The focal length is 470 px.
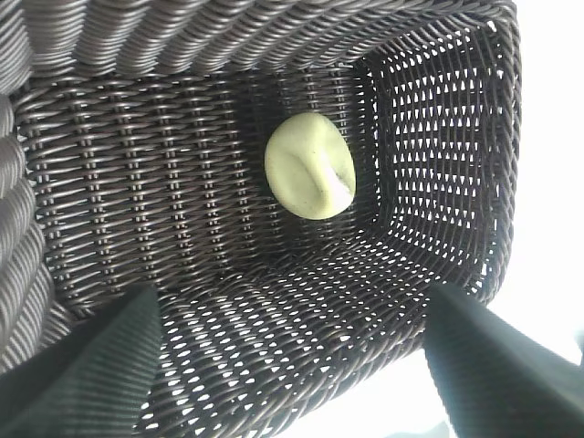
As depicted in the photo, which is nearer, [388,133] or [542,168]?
[388,133]

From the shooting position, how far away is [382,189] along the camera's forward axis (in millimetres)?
370

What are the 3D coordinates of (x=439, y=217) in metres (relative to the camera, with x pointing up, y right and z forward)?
(-0.008, 0.099, 0.329)

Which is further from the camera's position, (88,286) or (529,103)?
(529,103)

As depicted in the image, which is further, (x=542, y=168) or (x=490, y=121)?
(x=542, y=168)

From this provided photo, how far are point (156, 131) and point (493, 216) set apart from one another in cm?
20.8

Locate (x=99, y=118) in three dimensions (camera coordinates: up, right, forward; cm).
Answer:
(4.6, -10.4, 24.7)

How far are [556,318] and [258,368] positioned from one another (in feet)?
1.486

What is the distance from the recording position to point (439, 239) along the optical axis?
1.091ft

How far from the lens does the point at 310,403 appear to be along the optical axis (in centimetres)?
22.6

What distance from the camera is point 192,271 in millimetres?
293

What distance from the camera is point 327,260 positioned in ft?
1.094

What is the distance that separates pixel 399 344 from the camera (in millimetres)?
257

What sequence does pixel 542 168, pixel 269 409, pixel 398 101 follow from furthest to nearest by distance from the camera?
1. pixel 542 168
2. pixel 398 101
3. pixel 269 409

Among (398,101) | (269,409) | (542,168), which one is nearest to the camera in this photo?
(269,409)

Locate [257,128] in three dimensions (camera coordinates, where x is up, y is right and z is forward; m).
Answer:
(0.050, -0.026, 0.303)

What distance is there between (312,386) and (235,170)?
138 millimetres

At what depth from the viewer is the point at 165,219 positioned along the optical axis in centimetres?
27.6

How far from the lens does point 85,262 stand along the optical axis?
252 mm

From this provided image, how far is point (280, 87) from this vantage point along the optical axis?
302 millimetres

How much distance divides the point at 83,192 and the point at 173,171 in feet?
0.164

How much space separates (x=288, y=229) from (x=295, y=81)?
0.326 ft

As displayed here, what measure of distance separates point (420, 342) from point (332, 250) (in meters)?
0.102
